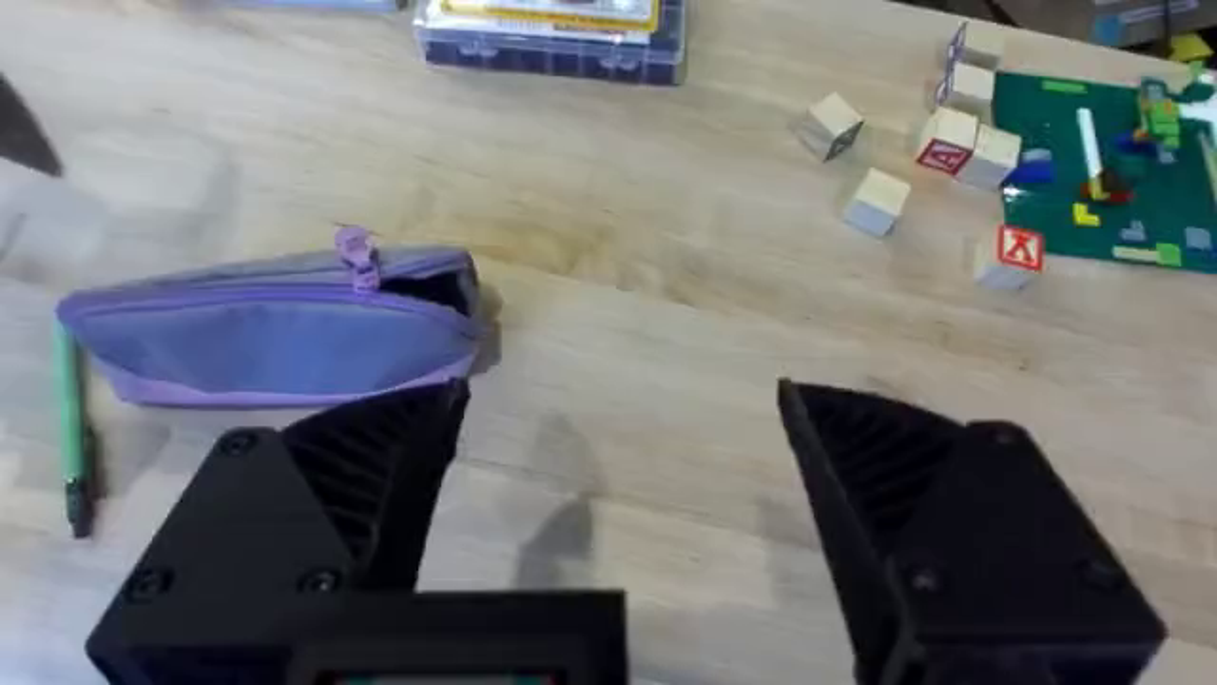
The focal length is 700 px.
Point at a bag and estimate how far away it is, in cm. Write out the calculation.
Position in the image: (267, 343)
Opposite edges: (99, 364), (475, 287)
Size in the image = √((475 − 99)² + (364 − 287)²) = 384 px
True size ≈ 22.3 cm
Distance = focal length × true size ÷ size in the image = 700 × 22.3 ÷ 384 = 40.7 cm
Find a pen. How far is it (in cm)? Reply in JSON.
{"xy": [71, 429], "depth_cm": 40.6}
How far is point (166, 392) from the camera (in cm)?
40.8
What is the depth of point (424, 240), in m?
0.473
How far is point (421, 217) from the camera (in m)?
0.480
